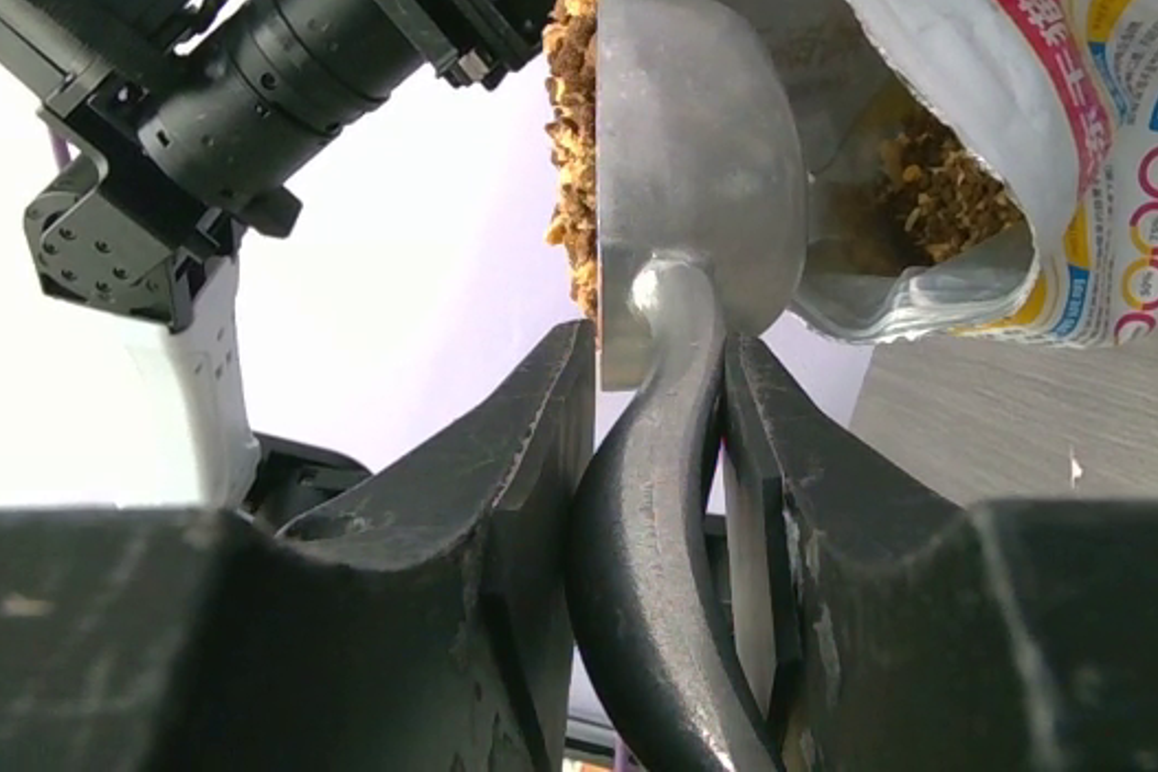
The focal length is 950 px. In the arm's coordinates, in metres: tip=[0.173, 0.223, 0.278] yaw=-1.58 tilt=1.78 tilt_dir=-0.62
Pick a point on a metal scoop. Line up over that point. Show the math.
Metal scoop: pixel (702, 177)
Spot straight below the gripper: (651, 354)
Gap right in the image ≈ 0.026 m
Gap up in the image ≈ 0.021 m
Image right, in the arm's axes = (cos(yaw), sin(yaw)) = (cos(-1.58), sin(-1.58)) = (-0.009, -1.000)
Image up, in the arm's axes = (-sin(yaw), cos(yaw)) = (1.000, -0.009)
Move = gap right × image right + gap up × image up = 0.026 × (-0.009, -1.000) + 0.021 × (1.000, -0.009) = (0.021, -0.026) m
Goal = tip + move = (0.173, 0.223) + (0.021, -0.026) = (0.194, 0.197) m
Length of the move = √(0.021² + (-0.026)²) = 0.033 m
Lined up already (within 0.02 m)? 0.033 ≥ 0.02, so no
